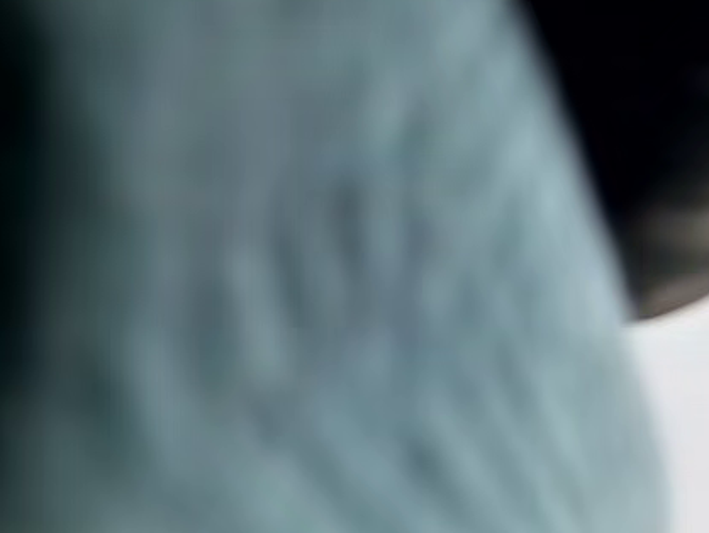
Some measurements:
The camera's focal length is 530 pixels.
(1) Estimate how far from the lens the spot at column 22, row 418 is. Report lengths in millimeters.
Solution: It's about 57 millimeters away.
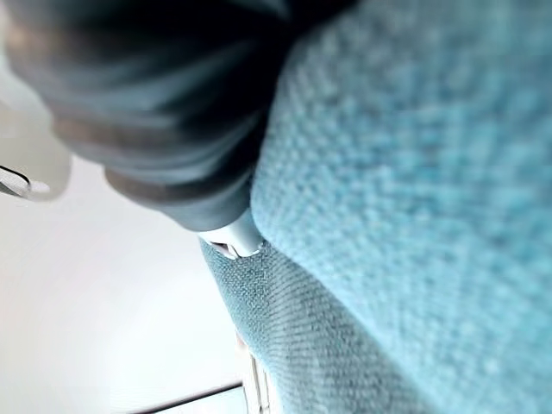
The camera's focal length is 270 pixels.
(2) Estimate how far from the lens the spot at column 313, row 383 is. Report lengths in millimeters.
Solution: It's about 109 millimeters away.
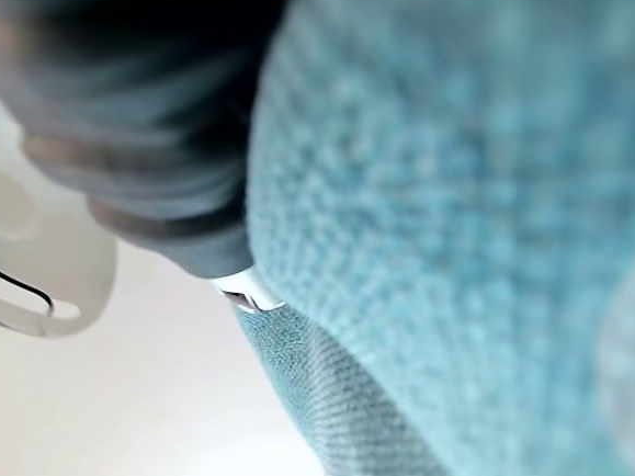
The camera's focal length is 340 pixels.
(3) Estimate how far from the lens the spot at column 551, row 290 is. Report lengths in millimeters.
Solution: It's about 42 millimeters away.
